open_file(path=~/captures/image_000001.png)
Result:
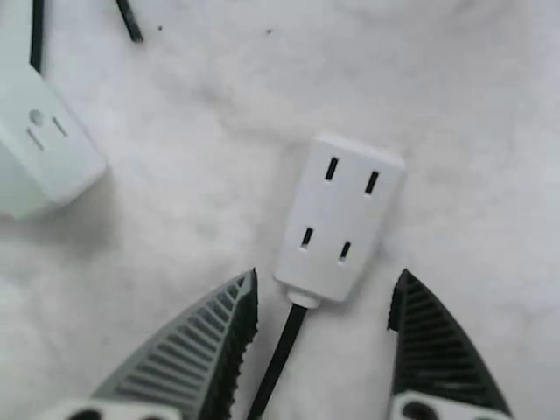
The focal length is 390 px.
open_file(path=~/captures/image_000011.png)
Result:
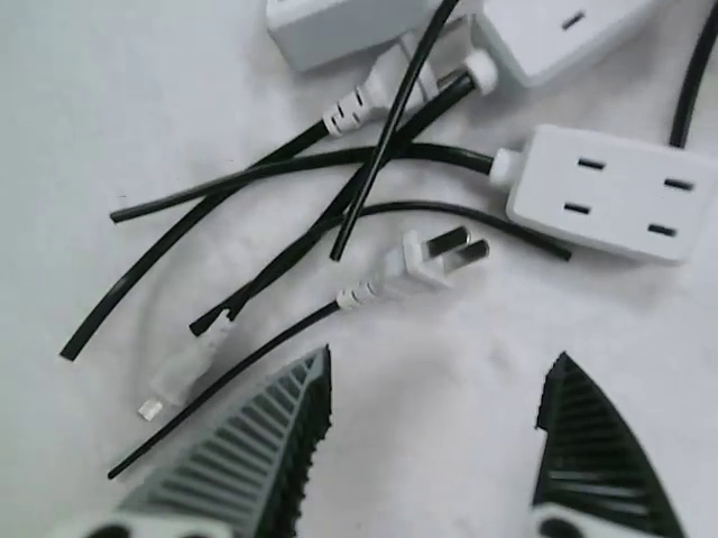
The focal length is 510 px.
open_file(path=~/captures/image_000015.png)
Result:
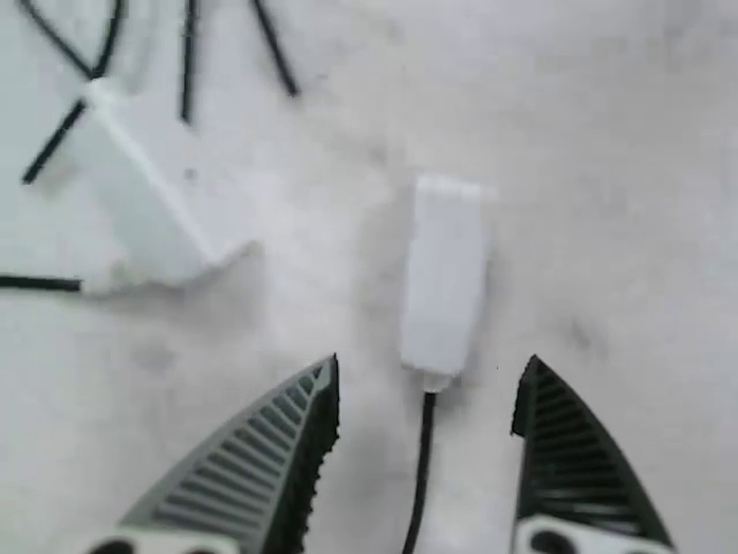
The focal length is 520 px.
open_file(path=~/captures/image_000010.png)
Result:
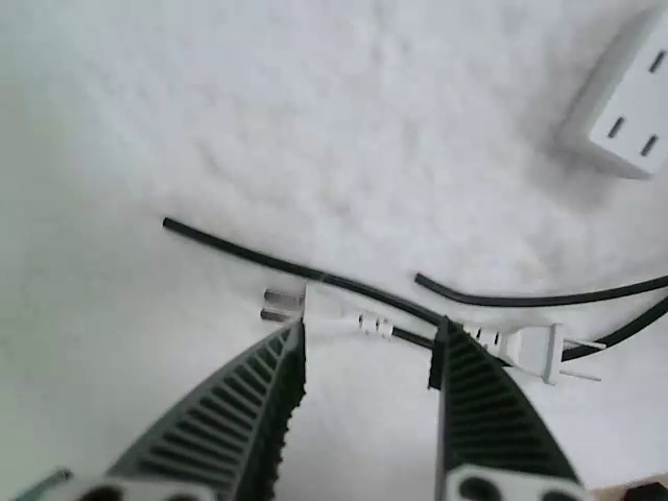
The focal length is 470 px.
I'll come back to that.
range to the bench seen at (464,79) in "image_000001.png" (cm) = 12
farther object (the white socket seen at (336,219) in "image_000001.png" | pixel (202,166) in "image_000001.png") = pixel (202,166) in "image_000001.png"
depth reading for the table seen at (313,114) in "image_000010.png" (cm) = 18
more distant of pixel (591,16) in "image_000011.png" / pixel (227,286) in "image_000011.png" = pixel (227,286) in "image_000011.png"
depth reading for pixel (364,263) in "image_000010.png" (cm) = 19
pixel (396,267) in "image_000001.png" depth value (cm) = 14
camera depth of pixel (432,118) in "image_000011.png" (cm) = 15
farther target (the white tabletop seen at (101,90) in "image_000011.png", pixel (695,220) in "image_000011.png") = white tabletop seen at (101,90) in "image_000011.png"
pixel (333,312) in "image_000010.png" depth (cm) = 19
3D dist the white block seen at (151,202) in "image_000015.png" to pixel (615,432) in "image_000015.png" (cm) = 14
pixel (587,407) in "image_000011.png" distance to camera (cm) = 10
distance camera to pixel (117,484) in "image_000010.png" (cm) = 7
